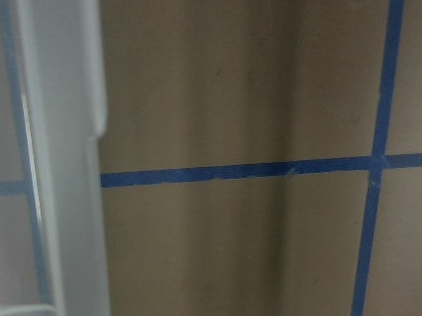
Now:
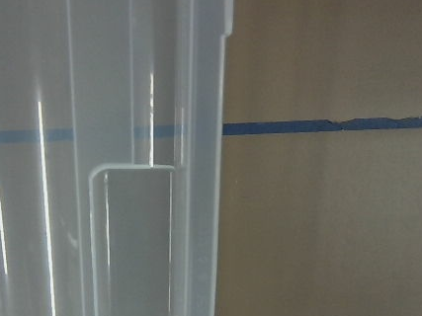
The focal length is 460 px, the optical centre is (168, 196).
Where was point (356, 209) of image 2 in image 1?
out of view
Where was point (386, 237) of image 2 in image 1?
out of view
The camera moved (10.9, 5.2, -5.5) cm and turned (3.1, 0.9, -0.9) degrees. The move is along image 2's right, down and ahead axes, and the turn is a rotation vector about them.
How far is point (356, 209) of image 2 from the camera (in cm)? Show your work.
In image 1: out of view, so can't triangulate
Depth by eye ≈ 42.2 cm
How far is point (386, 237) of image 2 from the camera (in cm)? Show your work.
In image 1: out of view, so can't triangulate
Depth by eye ≈ 43.4 cm
